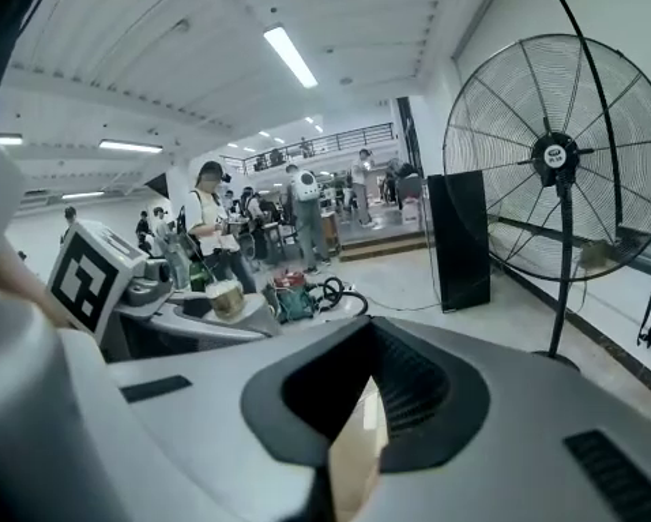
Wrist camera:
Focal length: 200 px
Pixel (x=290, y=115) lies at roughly 347.2 cm from the camera.
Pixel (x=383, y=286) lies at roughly 235.7 cm from the camera.
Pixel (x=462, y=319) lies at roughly 141.4 cm from the camera.
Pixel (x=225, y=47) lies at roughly 153.1 cm from the camera.
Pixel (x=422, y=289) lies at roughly 201.9 cm from the camera.
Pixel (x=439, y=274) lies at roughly 144.6 cm from the camera.
